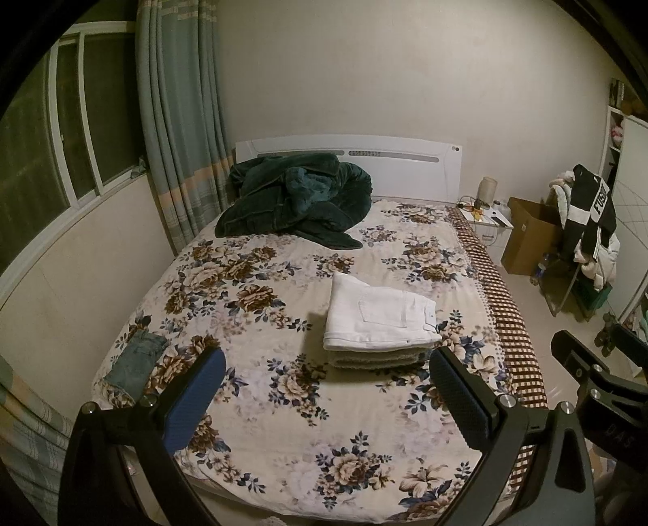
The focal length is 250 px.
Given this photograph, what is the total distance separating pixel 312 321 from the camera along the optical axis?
2.898 feet

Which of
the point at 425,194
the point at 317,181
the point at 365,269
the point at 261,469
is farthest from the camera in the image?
the point at 425,194

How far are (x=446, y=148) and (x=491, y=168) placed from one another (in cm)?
47.6

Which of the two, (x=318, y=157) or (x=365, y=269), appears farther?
(x=318, y=157)

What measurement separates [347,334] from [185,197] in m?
1.427

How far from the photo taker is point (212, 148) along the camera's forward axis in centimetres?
158.3

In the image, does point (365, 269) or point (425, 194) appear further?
point (425, 194)

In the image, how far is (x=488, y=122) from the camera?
138.2 centimetres

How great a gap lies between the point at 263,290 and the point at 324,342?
1.609ft

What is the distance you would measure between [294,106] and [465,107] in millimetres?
1329

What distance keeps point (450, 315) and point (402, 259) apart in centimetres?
41.8

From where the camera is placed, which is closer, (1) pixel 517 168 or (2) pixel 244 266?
(2) pixel 244 266

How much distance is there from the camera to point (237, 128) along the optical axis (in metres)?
1.699

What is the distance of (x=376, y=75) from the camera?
135.1 cm

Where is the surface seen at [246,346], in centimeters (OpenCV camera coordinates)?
(-26.8, 24.7, 80.1)

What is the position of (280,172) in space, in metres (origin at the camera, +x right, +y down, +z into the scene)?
(-0.278, -0.638, 1.447)

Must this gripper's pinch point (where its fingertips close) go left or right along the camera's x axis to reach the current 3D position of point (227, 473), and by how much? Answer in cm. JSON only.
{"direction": "left", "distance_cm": 27.1}

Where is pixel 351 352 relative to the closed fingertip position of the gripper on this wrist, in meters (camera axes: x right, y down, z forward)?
(0.073, 0.173, 0.507)

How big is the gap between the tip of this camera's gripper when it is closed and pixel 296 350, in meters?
0.696

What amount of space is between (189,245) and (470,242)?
1700mm

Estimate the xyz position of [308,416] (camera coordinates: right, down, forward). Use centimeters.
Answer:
(-4.6, 40.0, 61.6)

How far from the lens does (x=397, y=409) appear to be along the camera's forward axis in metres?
0.615

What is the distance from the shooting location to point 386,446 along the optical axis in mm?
547

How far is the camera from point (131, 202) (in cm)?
108.4

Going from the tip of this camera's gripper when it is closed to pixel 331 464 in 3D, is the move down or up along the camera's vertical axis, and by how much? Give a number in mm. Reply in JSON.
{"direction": "down", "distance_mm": 480}

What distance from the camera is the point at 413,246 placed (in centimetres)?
128.1

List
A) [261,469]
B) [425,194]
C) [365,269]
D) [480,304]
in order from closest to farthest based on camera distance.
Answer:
[261,469] → [480,304] → [365,269] → [425,194]
